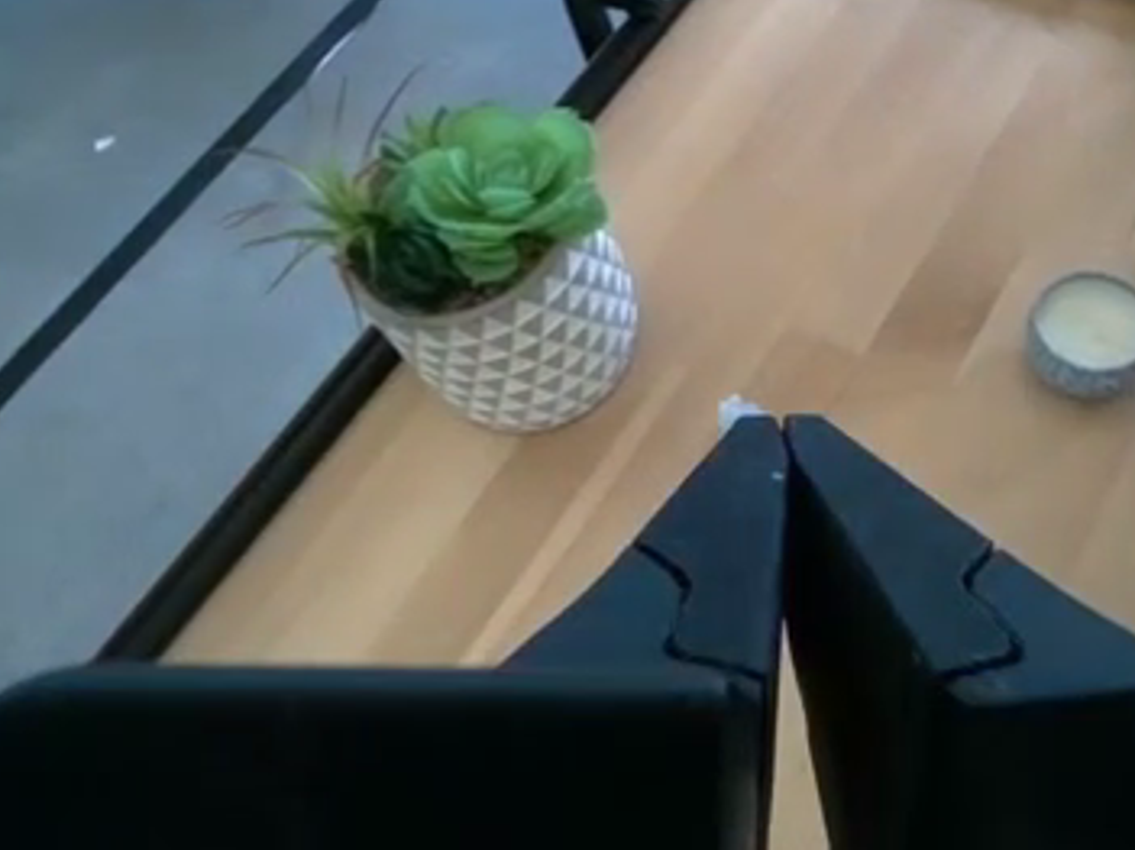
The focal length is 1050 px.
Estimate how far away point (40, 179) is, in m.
2.048
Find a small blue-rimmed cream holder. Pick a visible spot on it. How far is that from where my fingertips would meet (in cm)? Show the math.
Where the fingertips would meet: at (773, 461), depth ≈ 11.0 cm
Small blue-rimmed cream holder: at (1094, 321), depth ≈ 52.4 cm
Ahead = object depth − fingertip depth = 52.4 − 11.0 = 41.4 cm
Right of the fingertips ≈ 20.0 cm
Down from the fingertips ≈ 0.2 cm
Straight-line distance = √(ahead² + right² + down²) = √(41.4² + 20.0² + 0.2²) = 46.0 cm
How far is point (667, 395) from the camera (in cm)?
58.1
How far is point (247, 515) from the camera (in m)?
0.577
